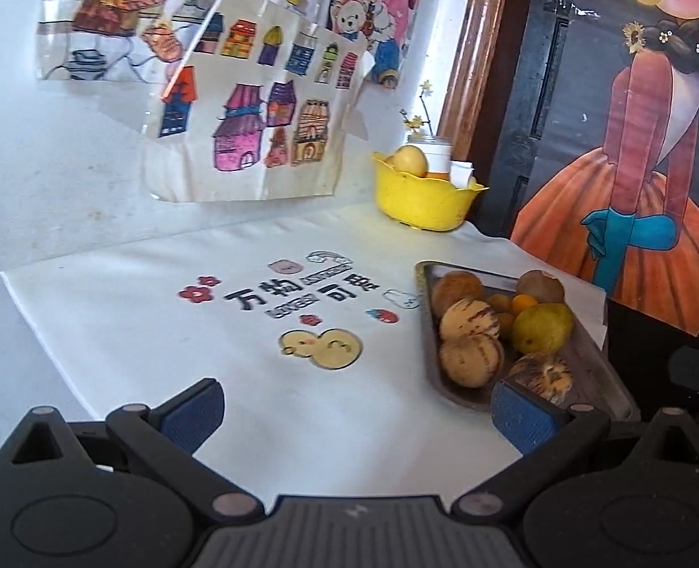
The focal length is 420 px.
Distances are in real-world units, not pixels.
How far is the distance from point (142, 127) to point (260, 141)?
0.572 feet

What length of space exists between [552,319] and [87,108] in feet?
1.628

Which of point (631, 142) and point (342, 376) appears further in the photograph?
point (631, 142)

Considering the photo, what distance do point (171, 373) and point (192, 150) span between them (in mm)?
287

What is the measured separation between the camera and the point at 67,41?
0.262m

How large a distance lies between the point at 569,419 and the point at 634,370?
3.667 feet

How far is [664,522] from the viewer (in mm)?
44

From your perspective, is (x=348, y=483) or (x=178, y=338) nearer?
(x=348, y=483)

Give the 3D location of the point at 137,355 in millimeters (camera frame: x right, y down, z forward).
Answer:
(-149, 50, 264)

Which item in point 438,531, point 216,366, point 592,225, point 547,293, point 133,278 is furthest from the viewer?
point 592,225

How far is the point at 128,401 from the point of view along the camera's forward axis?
0.226 m

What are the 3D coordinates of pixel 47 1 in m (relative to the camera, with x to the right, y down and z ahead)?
(-0.259, -0.238, 0.223)

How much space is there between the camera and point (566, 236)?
3.069 feet

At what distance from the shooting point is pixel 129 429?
0.079 m

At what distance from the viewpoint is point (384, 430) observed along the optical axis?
0.854 feet

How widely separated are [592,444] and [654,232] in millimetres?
1028

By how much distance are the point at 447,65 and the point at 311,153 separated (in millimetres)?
384

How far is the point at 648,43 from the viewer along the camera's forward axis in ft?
2.243

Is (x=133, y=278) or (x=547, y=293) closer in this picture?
(x=133, y=278)

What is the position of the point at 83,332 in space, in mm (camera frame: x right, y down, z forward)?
(-200, 37, 267)

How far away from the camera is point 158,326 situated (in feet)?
0.996

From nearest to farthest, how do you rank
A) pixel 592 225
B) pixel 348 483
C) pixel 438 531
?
pixel 438 531, pixel 348 483, pixel 592 225

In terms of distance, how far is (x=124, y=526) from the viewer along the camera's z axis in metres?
0.049
